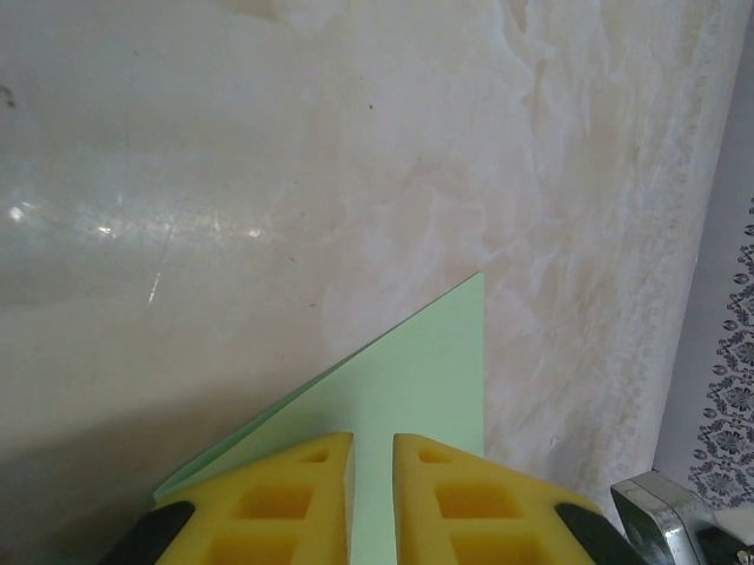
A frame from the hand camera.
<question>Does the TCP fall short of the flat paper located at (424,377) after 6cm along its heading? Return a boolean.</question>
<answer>false</answer>
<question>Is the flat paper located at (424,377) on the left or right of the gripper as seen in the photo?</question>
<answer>right</answer>
